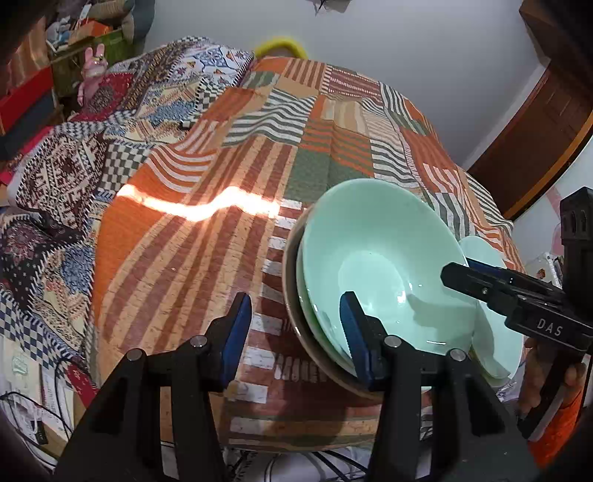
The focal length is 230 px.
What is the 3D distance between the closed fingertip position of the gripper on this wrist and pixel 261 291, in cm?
3.5

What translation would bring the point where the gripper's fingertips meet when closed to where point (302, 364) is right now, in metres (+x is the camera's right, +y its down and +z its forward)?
(0.004, 0.049, 0.007)

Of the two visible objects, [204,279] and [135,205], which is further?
[135,205]

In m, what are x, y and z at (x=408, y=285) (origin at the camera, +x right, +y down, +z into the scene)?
(0.093, 0.039, 0.173)

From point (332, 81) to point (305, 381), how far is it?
76.0 cm

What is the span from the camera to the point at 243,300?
10.4 centimetres

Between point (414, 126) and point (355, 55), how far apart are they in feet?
3.42

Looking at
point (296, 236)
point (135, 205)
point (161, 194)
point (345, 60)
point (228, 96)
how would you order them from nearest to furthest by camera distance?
point (296, 236)
point (135, 205)
point (161, 194)
point (228, 96)
point (345, 60)

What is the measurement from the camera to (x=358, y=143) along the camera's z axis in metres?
0.35

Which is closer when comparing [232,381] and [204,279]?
[232,381]

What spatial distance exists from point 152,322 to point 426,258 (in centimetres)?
22.2

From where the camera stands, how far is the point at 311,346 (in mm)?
103

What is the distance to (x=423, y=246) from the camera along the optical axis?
0.563ft

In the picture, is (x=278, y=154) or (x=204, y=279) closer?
(x=204, y=279)

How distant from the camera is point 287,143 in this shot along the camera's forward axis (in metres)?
0.28

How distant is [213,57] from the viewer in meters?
0.44

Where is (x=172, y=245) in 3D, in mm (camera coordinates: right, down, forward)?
(-111, 5, 181)

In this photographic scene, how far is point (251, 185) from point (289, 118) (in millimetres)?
180

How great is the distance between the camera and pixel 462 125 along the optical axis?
59.87 inches

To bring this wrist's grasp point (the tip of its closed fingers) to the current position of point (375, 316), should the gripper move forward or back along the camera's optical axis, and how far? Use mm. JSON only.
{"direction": "forward", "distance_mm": 25}

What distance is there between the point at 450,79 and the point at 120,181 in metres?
2.09

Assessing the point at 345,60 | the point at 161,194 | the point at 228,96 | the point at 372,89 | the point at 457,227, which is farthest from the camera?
the point at 345,60

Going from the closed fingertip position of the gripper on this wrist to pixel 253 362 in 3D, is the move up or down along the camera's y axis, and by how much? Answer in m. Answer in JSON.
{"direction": "down", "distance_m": 0.042}

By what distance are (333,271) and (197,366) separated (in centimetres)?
11.3

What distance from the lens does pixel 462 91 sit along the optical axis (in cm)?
122.1

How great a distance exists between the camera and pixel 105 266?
0.14m

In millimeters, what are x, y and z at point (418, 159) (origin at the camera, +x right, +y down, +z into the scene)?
(236, -155, 380)
